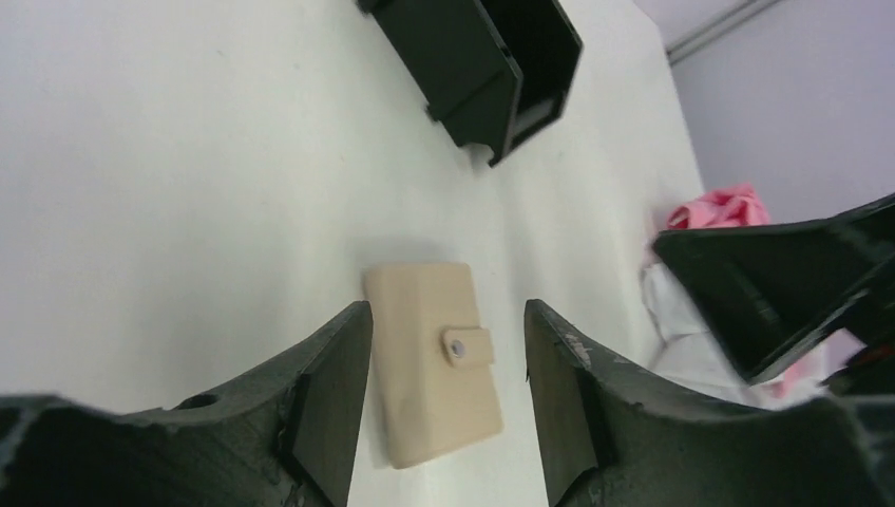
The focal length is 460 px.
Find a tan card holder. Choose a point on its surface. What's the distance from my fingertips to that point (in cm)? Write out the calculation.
Where the fingertips would meet: at (448, 312), depth ≈ 14.9 cm
Tan card holder: at (433, 353), depth ≈ 25.6 cm
Ahead = object depth - fingertip depth = 25.6 - 14.9 = 10.7 cm
Right of the fingertips ≈ -1.0 cm
Down from the fingertips ≈ 3.7 cm
Distance = sqrt(ahead^2 + right^2 + down^2) = sqrt(10.7^2 + (-1.0)^2 + 3.7^2) = 11.4 cm
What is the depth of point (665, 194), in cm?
58.0
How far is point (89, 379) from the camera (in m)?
0.166
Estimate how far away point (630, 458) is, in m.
0.064
